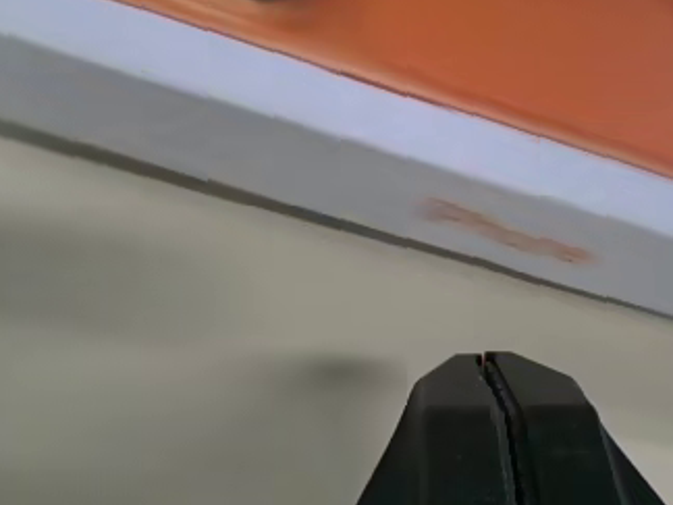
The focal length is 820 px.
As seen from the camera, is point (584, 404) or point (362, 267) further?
point (362, 267)

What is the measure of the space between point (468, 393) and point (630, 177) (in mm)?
47

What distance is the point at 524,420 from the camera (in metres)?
0.073

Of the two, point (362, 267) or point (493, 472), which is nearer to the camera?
point (493, 472)

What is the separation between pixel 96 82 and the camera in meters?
0.102

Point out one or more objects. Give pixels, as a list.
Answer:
- lid (574, 38)

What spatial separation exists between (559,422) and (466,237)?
0.051 m

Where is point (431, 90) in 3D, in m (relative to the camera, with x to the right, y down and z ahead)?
(0.012, -0.021, 0.106)

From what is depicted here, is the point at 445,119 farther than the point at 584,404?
Yes

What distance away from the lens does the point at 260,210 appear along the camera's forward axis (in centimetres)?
12.5

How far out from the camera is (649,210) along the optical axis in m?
0.108

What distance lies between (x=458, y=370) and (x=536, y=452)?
18mm

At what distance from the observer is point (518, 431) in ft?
0.237

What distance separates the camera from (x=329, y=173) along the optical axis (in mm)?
110

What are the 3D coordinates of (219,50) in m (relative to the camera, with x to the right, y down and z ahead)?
(-0.014, -0.024, 0.102)

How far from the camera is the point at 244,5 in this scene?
104 mm

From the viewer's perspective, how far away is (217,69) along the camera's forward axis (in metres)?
0.101

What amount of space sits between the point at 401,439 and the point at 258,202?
0.191 feet
